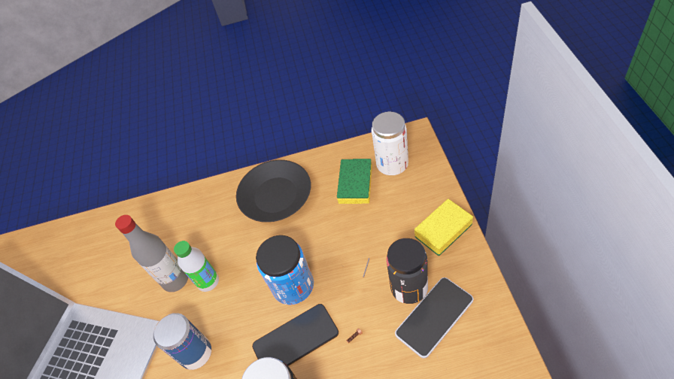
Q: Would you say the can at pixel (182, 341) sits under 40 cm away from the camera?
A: no
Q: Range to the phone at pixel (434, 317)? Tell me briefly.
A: Roughly 96.9 cm.
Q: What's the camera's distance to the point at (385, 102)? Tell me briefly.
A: Roughly 232.3 cm from the viewpoint.
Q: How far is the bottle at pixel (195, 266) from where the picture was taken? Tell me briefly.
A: Depth: 100.4 cm.
